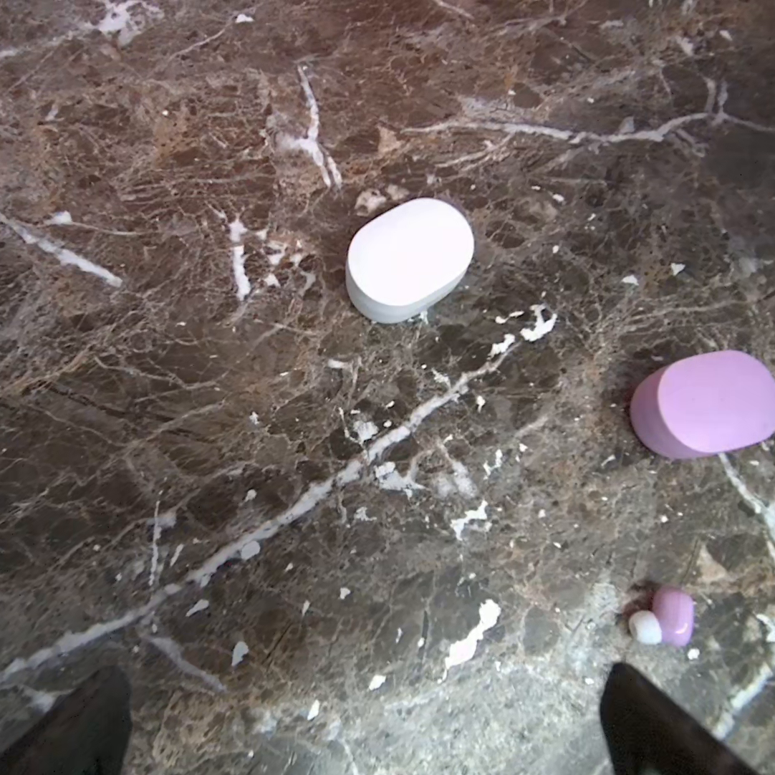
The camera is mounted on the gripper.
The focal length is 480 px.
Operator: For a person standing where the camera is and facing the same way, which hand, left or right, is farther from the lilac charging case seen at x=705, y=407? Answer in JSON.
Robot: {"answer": "left"}
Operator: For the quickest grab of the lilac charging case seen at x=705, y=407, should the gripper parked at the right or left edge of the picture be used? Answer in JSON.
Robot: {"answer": "right"}
